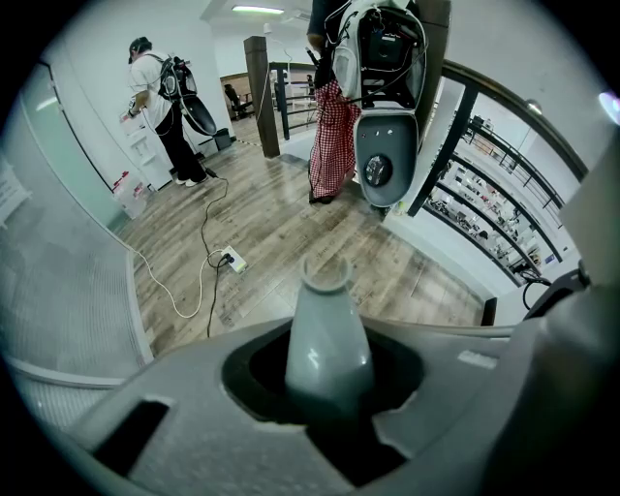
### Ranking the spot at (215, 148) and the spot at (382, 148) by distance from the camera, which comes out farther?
The spot at (215, 148).

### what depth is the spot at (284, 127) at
Around 1.414 metres.

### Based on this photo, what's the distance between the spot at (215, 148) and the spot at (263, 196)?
Around 1.676 metres.

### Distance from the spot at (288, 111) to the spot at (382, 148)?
Around 1.601 metres.

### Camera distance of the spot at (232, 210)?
Around 1.072 metres.

